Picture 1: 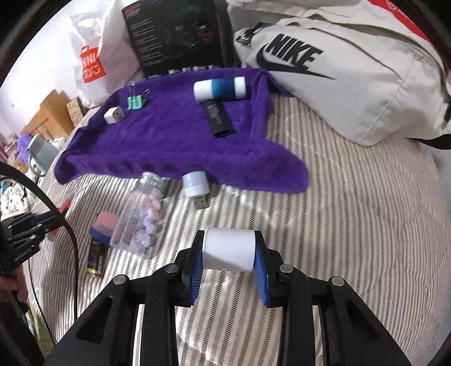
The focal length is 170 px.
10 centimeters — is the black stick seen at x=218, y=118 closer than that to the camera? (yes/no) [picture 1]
no
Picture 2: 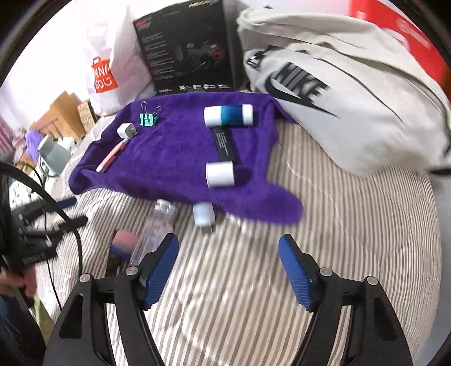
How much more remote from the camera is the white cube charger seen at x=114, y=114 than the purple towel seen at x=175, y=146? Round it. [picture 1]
~4 centimeters
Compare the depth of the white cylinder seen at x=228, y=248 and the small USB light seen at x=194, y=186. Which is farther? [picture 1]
the small USB light
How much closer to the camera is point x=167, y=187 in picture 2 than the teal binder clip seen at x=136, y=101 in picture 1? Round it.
8 centimeters
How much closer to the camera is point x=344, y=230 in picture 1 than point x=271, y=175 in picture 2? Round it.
9 centimeters
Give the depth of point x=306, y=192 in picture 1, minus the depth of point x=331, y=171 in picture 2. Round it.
-5 centimeters
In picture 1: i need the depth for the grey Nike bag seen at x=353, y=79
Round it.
~12 centimeters
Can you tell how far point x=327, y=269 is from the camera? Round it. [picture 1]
~12 centimeters
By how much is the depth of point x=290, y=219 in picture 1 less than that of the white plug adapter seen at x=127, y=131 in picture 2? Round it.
14 centimeters
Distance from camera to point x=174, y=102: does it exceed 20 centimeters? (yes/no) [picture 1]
yes
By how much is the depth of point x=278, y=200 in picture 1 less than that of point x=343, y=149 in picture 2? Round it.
3 centimeters
